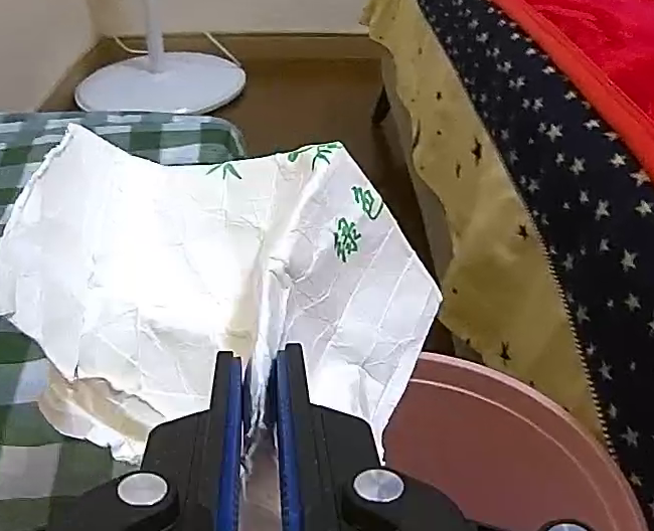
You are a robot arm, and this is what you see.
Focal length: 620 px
### Is there a pink bin in view?
Yes

### Depth reading at point (x=287, y=224)?
Approximately 144 millimeters.

